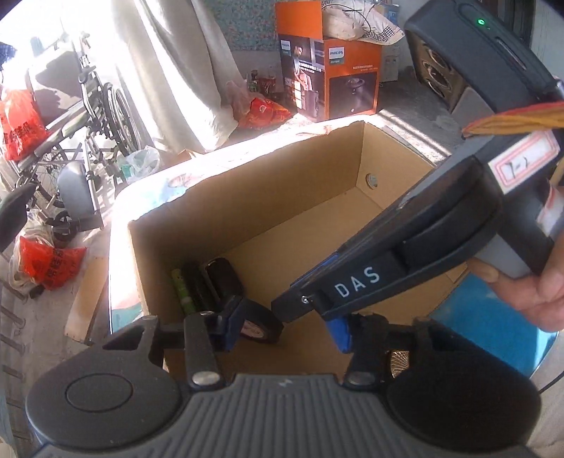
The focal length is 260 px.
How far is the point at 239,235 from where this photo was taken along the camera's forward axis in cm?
33.5

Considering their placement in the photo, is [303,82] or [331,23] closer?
[331,23]

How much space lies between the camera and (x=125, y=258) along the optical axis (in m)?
0.34

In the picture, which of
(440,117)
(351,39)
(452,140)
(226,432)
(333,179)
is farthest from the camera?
(440,117)

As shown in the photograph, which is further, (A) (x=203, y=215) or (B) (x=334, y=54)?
(B) (x=334, y=54)

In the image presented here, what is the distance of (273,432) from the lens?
0.04 metres

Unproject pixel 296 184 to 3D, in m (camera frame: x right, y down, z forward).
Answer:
(0.015, -0.070, 0.330)

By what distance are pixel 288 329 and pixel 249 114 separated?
137.6 cm

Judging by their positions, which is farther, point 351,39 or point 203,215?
point 351,39

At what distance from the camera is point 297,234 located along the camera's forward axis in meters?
0.35

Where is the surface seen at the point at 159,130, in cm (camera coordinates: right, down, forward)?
(-59.5, -52.0, 106.9)

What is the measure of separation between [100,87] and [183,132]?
0.62 meters

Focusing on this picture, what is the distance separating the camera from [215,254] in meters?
0.34

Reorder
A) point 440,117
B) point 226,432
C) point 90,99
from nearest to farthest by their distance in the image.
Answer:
point 226,432, point 90,99, point 440,117

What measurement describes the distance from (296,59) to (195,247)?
1418 millimetres

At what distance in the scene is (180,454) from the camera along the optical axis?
0.116 feet

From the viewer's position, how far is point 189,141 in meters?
1.24

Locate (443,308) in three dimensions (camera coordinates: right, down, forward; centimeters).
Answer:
(18.7, 8.1, 26.3)

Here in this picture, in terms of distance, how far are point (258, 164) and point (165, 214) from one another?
0.11 meters

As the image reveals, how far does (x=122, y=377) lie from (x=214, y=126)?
132.9 cm

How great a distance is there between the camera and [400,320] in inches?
10.42

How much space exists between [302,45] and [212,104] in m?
0.59

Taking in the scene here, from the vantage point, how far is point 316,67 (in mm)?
1160
